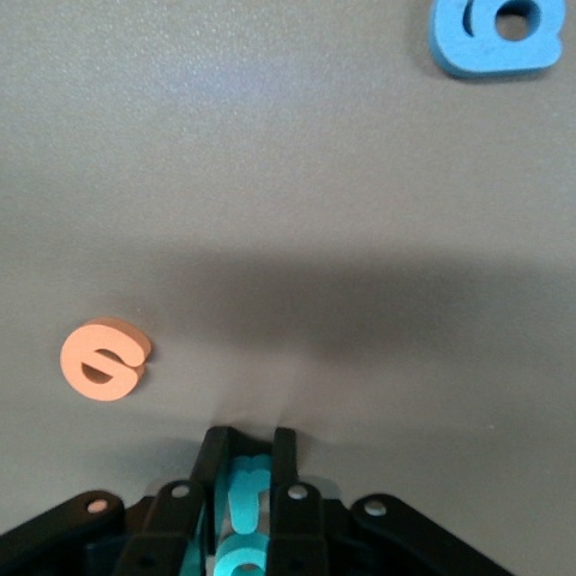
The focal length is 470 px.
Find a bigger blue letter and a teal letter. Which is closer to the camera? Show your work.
Bigger blue letter: pixel (496, 35), depth ≈ 11.9 cm
Teal letter: pixel (249, 492), depth ≈ 15.1 cm
Compare the depths: 11.9 < 15.1
Closer: bigger blue letter
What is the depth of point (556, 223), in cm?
13.8
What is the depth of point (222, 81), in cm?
13.1
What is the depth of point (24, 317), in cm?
15.0
